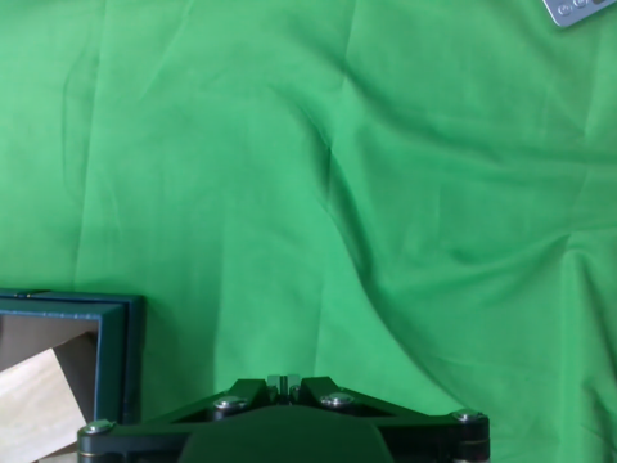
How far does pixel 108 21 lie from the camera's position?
1.374 ft

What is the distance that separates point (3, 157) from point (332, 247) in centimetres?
24.7

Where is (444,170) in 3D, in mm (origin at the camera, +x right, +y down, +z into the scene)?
(98, -44, 424)

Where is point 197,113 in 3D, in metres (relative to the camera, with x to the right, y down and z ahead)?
(-0.081, -0.086, 0.421)

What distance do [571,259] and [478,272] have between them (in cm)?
6.6

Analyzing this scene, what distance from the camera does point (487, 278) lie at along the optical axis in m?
0.424

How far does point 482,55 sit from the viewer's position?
425 mm

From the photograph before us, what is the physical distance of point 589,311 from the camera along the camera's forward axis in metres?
0.420

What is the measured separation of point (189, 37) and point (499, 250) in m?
0.272

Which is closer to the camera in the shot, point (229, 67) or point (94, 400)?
point (94, 400)

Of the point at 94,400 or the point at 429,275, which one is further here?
the point at 429,275

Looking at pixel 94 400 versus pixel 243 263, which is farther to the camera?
pixel 243 263

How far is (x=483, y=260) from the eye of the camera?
0.424 meters

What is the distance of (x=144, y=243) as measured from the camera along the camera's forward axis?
1.379 feet

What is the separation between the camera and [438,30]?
424 millimetres

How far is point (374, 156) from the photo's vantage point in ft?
1.386

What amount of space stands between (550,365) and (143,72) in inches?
14.26

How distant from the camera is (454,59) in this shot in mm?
425

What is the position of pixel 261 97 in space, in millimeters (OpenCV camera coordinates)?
(-34, -98, 422)

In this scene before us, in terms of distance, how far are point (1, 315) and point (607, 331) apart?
1.422 feet

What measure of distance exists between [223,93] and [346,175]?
0.355 ft
